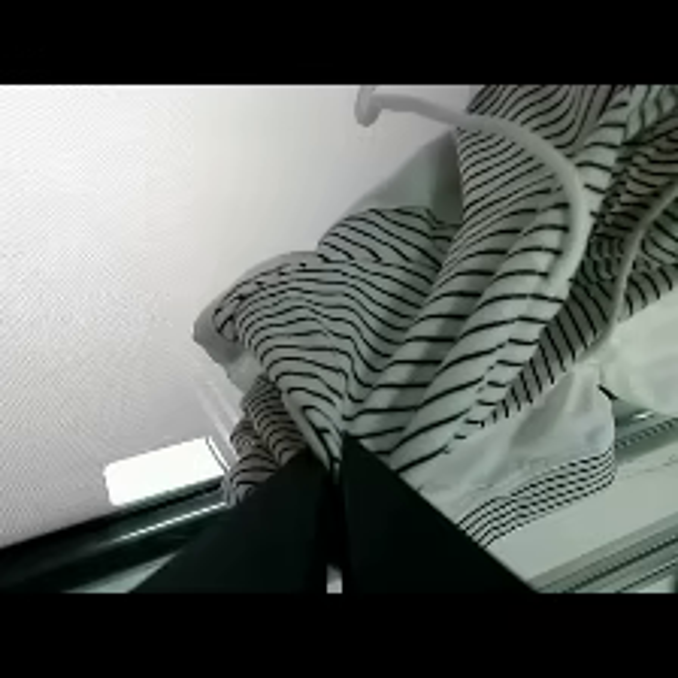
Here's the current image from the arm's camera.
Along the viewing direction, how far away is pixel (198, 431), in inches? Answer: I'd say 13.1 inches.
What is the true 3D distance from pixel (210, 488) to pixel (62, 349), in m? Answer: That's roughly 0.098 meters.
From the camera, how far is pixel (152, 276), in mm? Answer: I'd estimate 307 millimeters.
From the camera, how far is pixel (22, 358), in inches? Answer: 11.8 inches or so.
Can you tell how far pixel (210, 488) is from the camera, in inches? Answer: Close to 13.7 inches.
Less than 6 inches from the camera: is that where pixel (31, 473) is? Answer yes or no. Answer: no
